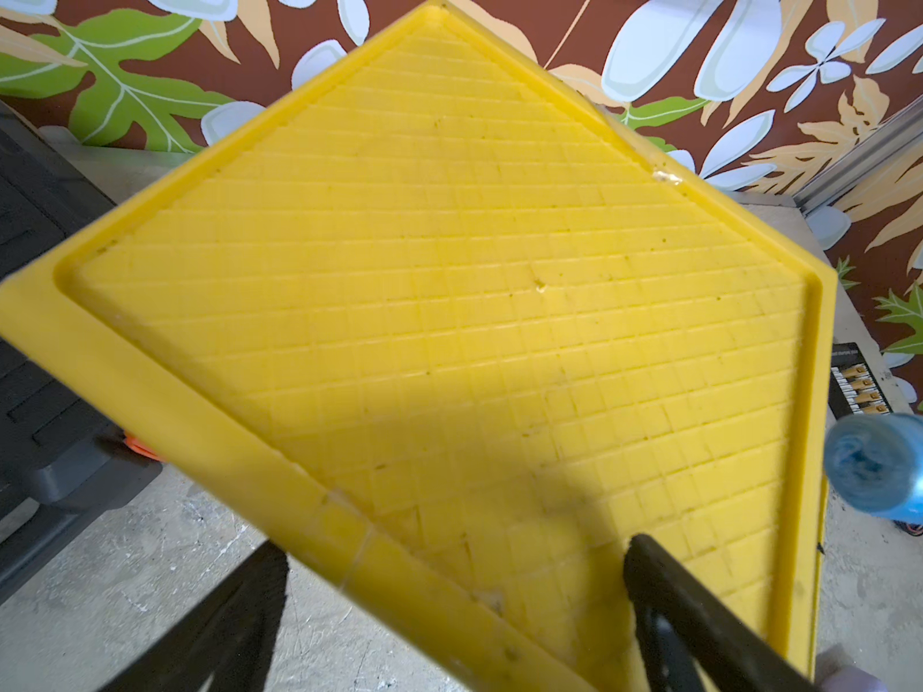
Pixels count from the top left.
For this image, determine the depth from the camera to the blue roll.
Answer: 14.2 centimeters
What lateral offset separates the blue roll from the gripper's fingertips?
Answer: Right: 16.7 centimeters
